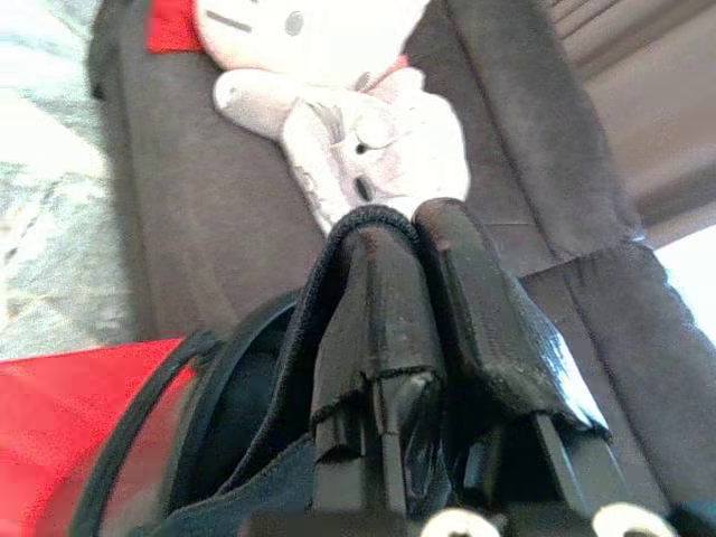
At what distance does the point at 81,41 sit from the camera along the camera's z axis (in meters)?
1.175

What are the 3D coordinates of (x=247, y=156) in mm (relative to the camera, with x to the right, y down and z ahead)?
(-183, -172, 753)

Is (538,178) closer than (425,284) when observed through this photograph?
No

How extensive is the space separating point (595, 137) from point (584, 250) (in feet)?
0.863

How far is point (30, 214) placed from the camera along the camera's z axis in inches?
35.17

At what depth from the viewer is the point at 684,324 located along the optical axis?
0.893 m

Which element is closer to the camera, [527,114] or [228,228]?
[228,228]

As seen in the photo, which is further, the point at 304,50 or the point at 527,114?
the point at 527,114

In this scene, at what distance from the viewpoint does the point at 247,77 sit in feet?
2.404

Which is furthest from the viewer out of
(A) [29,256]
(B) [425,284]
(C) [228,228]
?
(A) [29,256]

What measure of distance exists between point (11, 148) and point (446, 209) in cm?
112.0

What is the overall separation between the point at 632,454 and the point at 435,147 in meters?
0.688

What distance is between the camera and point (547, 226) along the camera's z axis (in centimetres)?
98.1

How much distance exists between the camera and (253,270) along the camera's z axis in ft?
2.262

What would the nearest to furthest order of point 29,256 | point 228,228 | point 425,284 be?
point 425,284, point 228,228, point 29,256

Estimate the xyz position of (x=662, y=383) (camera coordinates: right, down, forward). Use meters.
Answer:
(0.581, 0.236, 0.855)

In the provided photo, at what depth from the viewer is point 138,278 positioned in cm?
83.6

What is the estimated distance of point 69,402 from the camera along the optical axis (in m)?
0.397

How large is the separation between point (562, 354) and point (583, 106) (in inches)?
44.71

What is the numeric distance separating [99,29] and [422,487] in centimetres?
127.9

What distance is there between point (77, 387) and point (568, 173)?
96.4 centimetres

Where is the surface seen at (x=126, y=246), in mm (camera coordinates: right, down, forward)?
(-455, -25, 889)

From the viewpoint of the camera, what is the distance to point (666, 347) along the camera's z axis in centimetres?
87.2
